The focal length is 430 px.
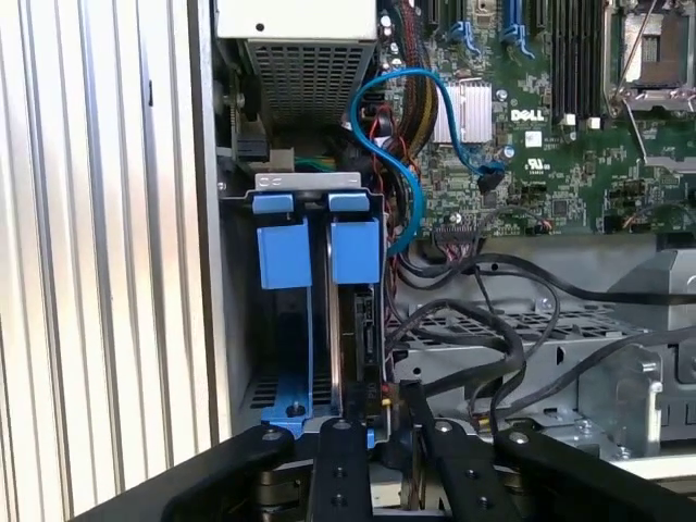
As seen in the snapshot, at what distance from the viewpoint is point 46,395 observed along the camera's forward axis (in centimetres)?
31.2

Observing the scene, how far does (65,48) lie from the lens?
0.30 meters

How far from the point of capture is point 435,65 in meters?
0.32

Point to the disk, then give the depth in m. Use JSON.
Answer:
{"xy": [356, 253], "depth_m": 0.184}

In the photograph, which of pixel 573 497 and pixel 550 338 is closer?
pixel 573 497

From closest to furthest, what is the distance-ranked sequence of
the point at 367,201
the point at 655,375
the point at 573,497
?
the point at 573,497 → the point at 367,201 → the point at 655,375

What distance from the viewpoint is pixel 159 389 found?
1.056ft

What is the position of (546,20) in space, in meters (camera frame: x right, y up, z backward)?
(0.151, 0.187, -0.322)

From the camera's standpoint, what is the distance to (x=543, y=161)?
0.33 m

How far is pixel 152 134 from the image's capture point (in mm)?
312

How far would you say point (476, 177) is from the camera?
328mm

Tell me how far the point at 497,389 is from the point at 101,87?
1.104ft

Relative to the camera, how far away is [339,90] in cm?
22.9

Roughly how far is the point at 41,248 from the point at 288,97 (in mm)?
215

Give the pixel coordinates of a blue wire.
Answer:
(402, 73)

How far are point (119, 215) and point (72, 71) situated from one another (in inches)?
4.17

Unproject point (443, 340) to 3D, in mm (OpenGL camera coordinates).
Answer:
(60, -46, -268)

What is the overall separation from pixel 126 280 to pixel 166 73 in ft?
0.51
